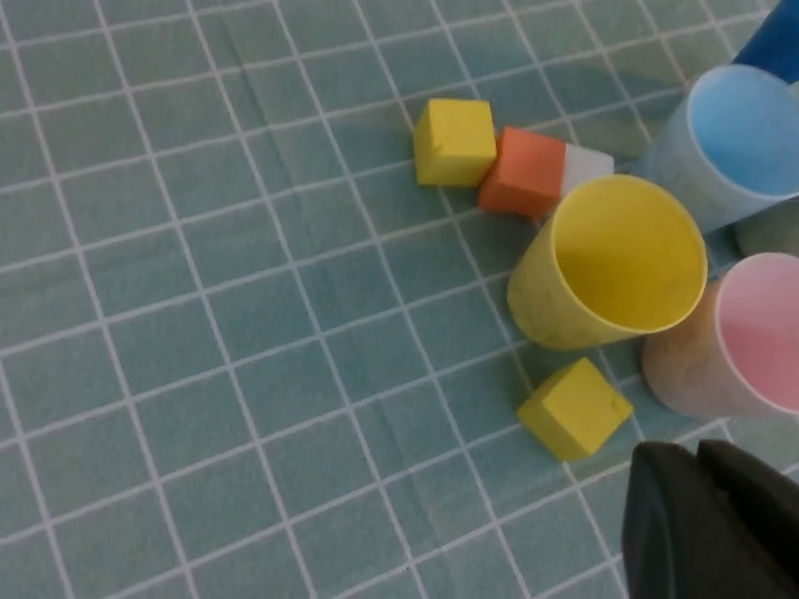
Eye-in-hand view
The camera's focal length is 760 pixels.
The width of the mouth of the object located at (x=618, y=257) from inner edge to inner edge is 6.8cm.
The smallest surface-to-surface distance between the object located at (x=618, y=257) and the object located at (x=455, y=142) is 4.8cm.
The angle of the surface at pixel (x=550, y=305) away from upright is 8 degrees.
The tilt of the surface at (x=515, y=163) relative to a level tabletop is 2 degrees.
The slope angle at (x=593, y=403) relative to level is 1 degree.
